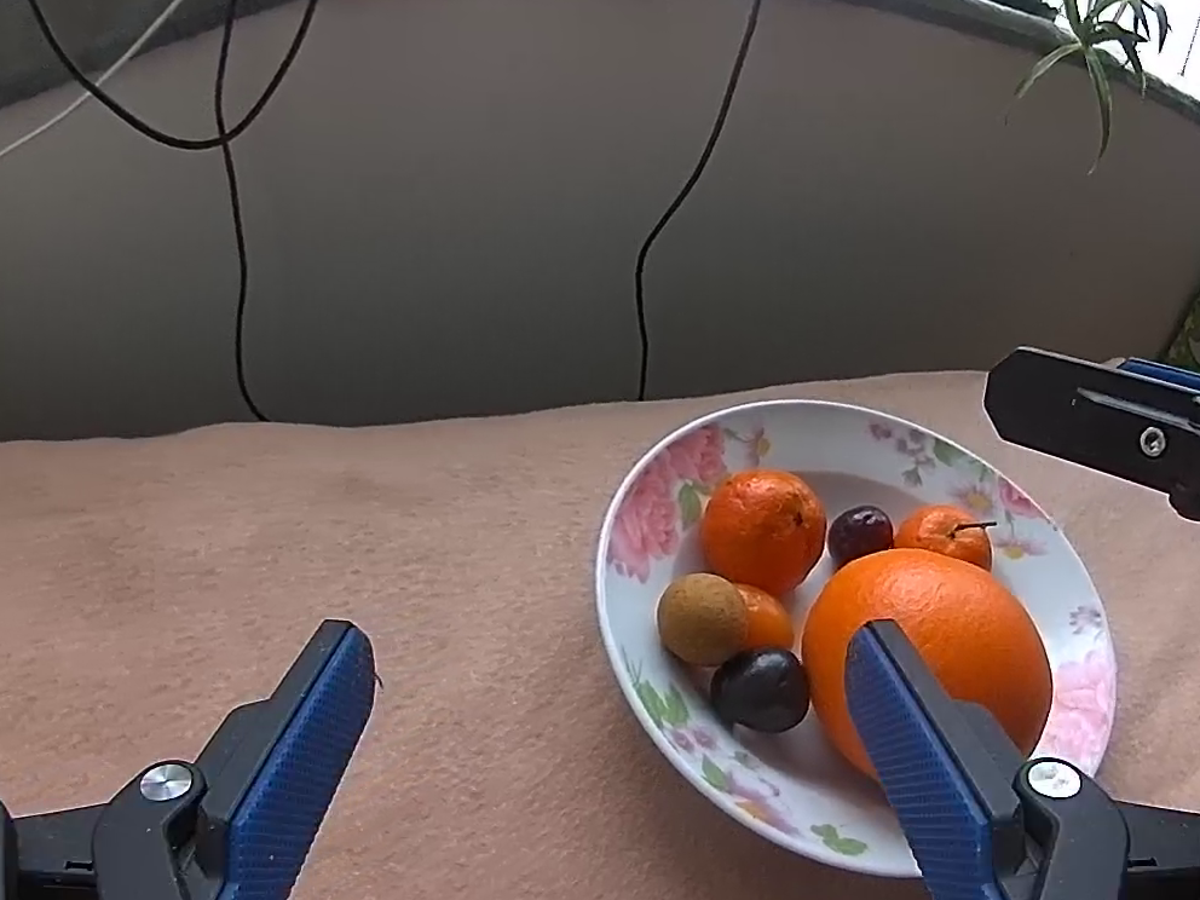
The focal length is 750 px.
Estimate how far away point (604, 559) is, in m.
0.21
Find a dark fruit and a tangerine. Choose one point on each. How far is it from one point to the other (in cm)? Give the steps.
Dark fruit: at (761, 688), depth ≈ 18.7 cm
Tangerine: at (761, 531), depth ≈ 22.2 cm
Gap in the image plane ≈ 3.8 cm
Depth gap = 22.2 − 18.7 = 3.5 cm
Total distance = √(gap in the image plane² + depth gap²) = √(3.8² + 3.5²) = 5.2 cm
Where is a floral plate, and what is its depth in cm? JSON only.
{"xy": [789, 788], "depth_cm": 17.6}
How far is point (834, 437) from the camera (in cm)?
27.6
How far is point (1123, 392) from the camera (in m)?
0.11
